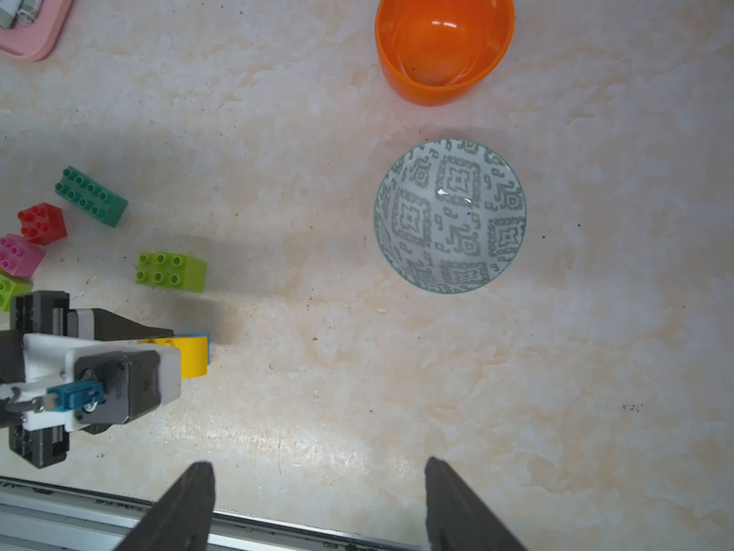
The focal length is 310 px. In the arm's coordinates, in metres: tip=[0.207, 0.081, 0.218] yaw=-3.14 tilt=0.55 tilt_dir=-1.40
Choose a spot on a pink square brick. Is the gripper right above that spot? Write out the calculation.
Pink square brick: pixel (17, 255)
Where the gripper would land: (344, 366)
Offset right in the image ≈ -0.337 m
Offset up in the image ≈ 0.102 m
Image right, in the arm's axes = (cos(yaw), sin(yaw)) = (cos(-3.14), sin(-3.14)) = (-1.000, -0.002)
Image up, in the arm's axes = (-sin(yaw), cos(yaw)) = (0.002, -1.000)
Move = offset right · image right + offset up · image up = -0.337 · (-1.000, -0.002) + 0.102 · (0.002, -1.000) = (0.337, -0.101) m
New position = tip + move = (0.207, 0.081) + (0.337, -0.101) = (0.544, -0.020) m
Length of the move = √(0.337² + (-0.101)²) = 0.352 m
Lined up (within 0.02 m)? 0.352 ≥ 0.02, so no
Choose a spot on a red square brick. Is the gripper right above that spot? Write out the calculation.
Red square brick: pixel (42, 223)
Where the gripper would land: (344, 366)
Offset right in the image ≈ -0.309 m
Offset up in the image ≈ 0.131 m
Image right, in the arm's axes = (cos(yaw), sin(yaw)) = (cos(-3.14), sin(-3.14)) = (-1.000, -0.002)
Image up, in the arm's axes = (-sin(yaw), cos(yaw)) = (0.002, -1.000)
Move = offset right · image right + offset up · image up = -0.309 · (-1.000, -0.002) + 0.131 · (0.002, -1.000) = (0.309, -0.130) m
New position = tip + move = (0.207, 0.081) + (0.309, -0.130) = (0.516, -0.049) m
Length of the move = √(0.309² + (-0.130)²) = 0.335 m
Lined up (within 0.02 m)? 0.335 ≥ 0.02, so no
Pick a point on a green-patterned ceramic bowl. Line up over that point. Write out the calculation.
Green-patterned ceramic bowl: pixel (448, 214)
Where the gripper would land: (344, 366)
Offset right in the image ≈ 0.093 m
Offset up in the image ≈ 0.130 m
Image right, in the arm's axes = (cos(yaw), sin(yaw)) = (cos(-3.14), sin(-3.14)) = (-1.000, -0.002)
Image up, in the arm's axes = (-sin(yaw), cos(yaw)) = (0.002, -1.000)
Move = offset right · image right + offset up · image up = 0.093 · (-1.000, -0.002) + 0.130 · (0.002, -1.000) = (-0.093, -0.130) m
New position = tip + move = (0.207, 0.081) + (-0.093, -0.130) = (0.114, -0.049) m
Length of the move = √((-0.093)² + (-0.130)²) = 0.160 m
Lined up before the move (within 0.02 m)? 0.160 ≥ 0.02, so no
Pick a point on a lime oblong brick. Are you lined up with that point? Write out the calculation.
Lime oblong brick: pixel (171, 271)
Where the gripper would land: (344, 366)
Offset right in the image ≈ -0.162 m
Offset up in the image ≈ 0.082 m
Image right, in the arm's axes = (cos(yaw), sin(yaw)) = (cos(-3.14), sin(-3.14)) = (-1.000, -0.002)
Image up, in the arm's axes = (-sin(yaw), cos(yaw)) = (0.002, -1.000)
Move = offset right · image right + offset up · image up = -0.162 · (-1.000, -0.002) + 0.082 · (0.002, -1.000) = (0.162, -0.082) m
New position = tip + move = (0.207, 0.081) + (0.162, -0.082) = (0.369, -0.001) m
Length of the move = √(0.162² + (-0.082)²) = 0.182 m
Lined up (within 0.02 m)? 0.182 ≥ 0.02, so no
